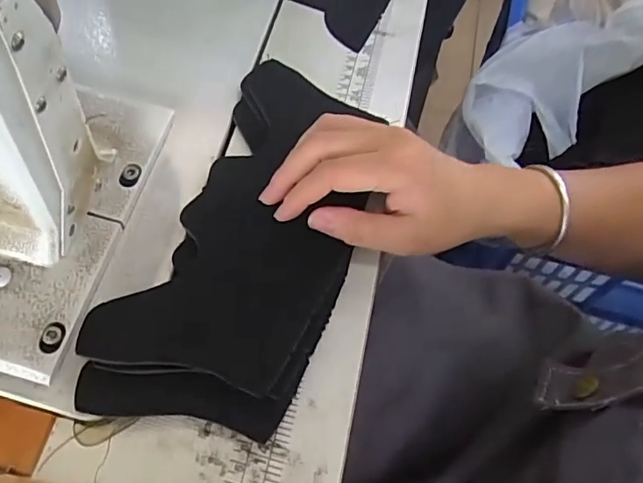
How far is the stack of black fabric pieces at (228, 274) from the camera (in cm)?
30.7
